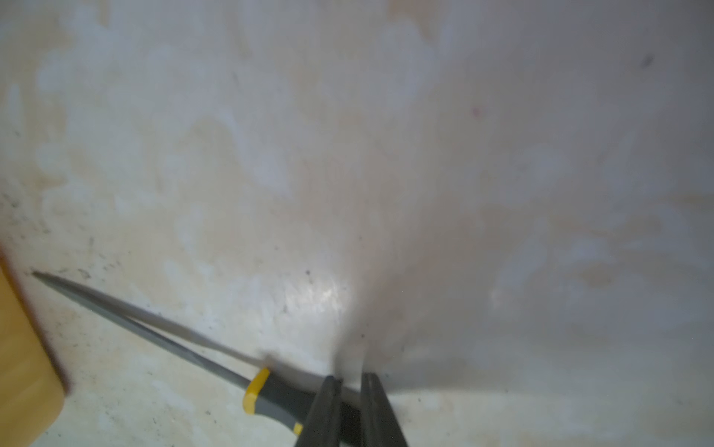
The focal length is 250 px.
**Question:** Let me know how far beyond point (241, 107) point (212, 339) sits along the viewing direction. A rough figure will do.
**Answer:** Close to 4cm.

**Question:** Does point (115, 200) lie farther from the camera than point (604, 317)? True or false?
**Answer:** True.

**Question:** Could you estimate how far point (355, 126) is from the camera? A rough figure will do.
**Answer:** The camera is 6cm from point (355, 126).

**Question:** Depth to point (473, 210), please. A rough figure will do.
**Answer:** Somewhere near 6cm.

